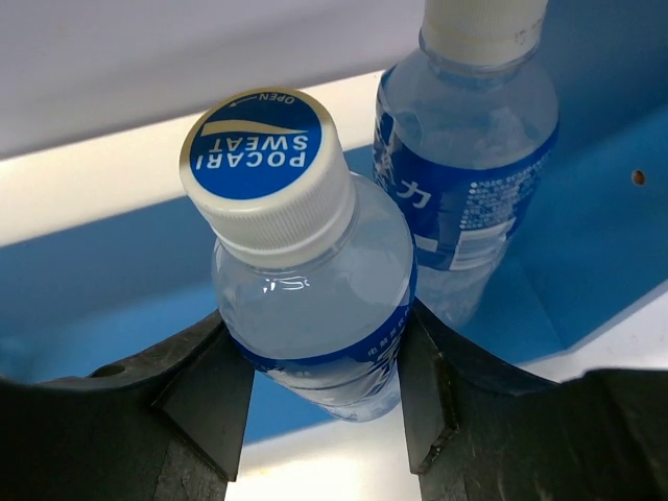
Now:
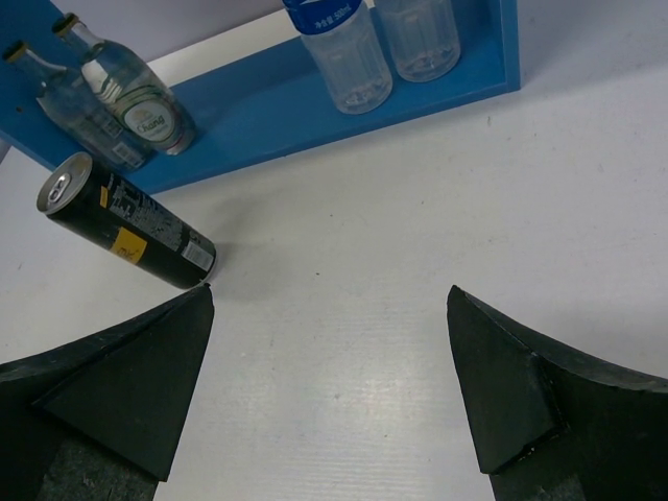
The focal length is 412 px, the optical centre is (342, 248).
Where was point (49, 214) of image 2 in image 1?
out of view
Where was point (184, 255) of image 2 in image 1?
out of view
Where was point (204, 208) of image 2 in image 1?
out of view
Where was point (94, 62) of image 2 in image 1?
out of view
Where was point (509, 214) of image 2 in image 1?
out of view
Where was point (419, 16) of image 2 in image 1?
[464, 286]
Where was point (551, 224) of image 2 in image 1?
out of view
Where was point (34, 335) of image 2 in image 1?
out of view
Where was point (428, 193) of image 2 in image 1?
out of view
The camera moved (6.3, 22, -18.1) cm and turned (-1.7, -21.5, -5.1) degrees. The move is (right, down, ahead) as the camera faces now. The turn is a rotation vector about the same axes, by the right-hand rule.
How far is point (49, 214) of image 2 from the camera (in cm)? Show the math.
Match in image 1: out of view, so can't triangulate
Depth ≈ 28.8 cm
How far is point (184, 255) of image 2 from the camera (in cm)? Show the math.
Match in image 1: out of view, so can't triangulate
Depth ≈ 36.7 cm
